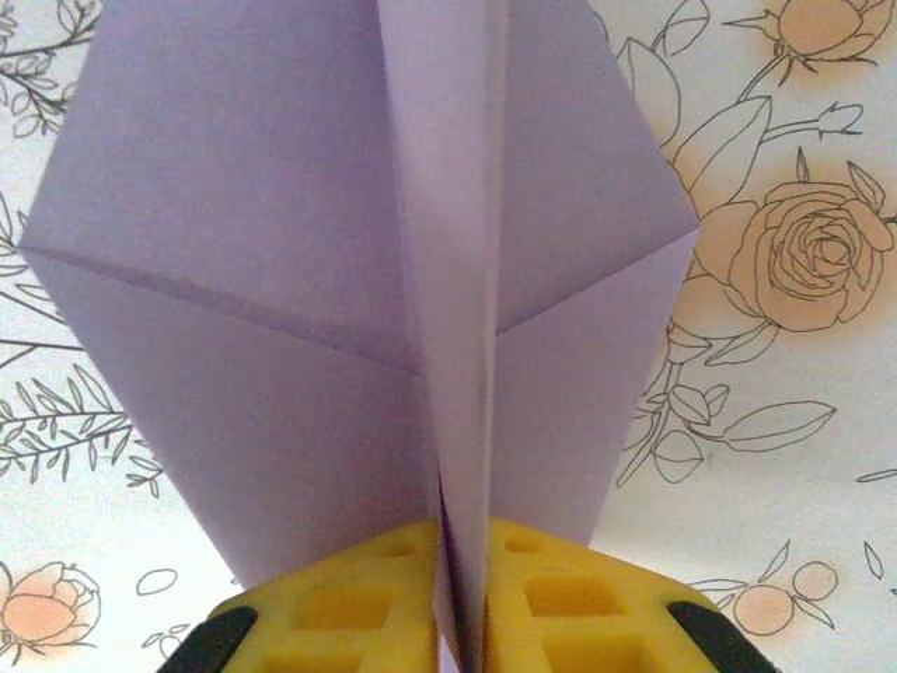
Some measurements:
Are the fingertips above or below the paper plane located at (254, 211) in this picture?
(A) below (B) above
(A)
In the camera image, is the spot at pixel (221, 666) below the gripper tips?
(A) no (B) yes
(B)
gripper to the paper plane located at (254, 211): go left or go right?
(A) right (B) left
(B)
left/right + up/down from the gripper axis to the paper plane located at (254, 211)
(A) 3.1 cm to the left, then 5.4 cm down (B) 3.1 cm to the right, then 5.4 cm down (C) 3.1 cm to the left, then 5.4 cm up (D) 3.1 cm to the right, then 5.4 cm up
(C)
